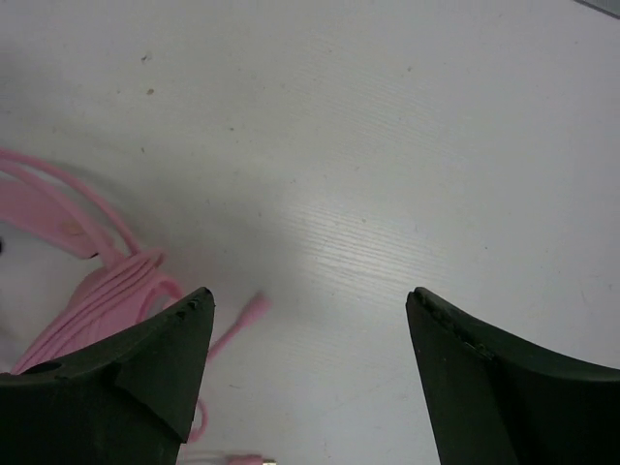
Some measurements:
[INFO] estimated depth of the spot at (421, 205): 34 cm
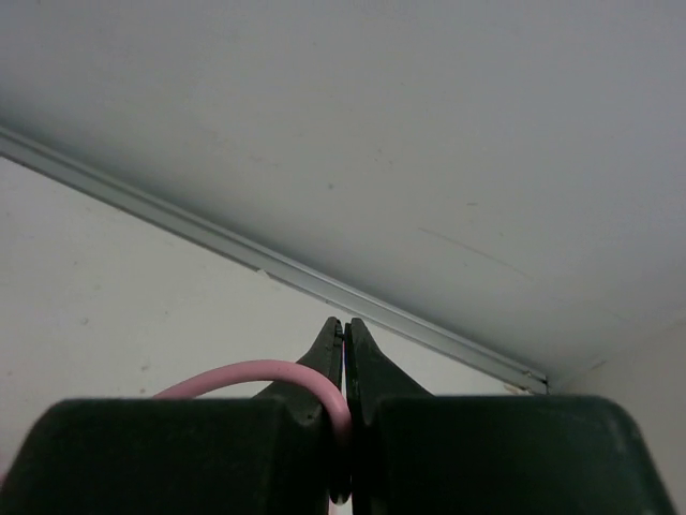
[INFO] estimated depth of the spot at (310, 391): 8 cm
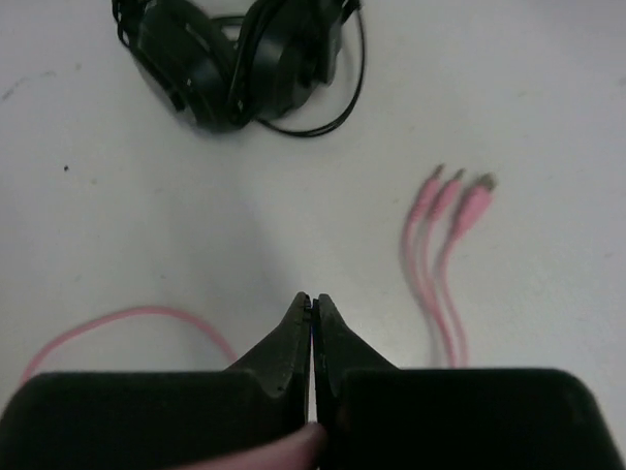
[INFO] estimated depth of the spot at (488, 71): 31 cm
